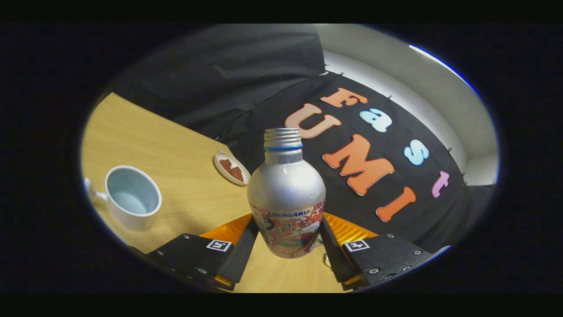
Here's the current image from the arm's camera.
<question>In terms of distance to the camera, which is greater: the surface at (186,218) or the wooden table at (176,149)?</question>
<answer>the wooden table at (176,149)</answer>
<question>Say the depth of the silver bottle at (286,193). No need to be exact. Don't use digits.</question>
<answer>nine centimetres</answer>
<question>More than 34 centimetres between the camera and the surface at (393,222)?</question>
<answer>yes</answer>
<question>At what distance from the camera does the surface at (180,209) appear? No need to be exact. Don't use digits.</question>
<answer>twenty-one centimetres</answer>
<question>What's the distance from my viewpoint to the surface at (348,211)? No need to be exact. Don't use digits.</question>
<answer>seventy-two centimetres</answer>
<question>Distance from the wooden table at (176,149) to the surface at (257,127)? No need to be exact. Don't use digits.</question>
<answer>seventy centimetres</answer>
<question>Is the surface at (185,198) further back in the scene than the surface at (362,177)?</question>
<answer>no</answer>
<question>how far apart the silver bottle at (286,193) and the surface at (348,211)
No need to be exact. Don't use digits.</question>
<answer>seventy-seven centimetres</answer>
